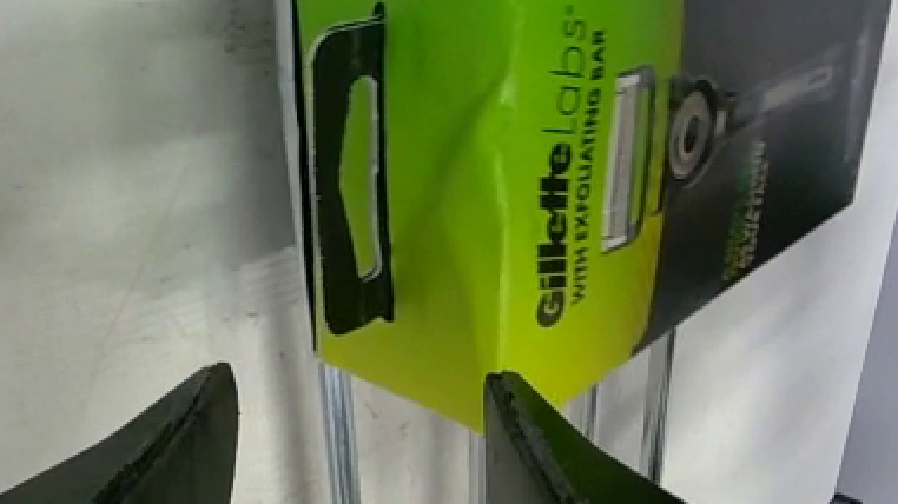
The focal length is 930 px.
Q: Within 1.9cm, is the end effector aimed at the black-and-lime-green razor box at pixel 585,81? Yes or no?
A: No.
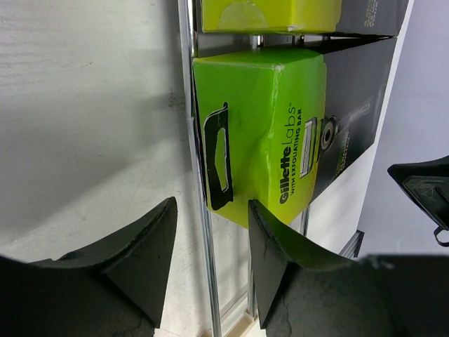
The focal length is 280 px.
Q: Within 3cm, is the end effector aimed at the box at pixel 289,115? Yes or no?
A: No.
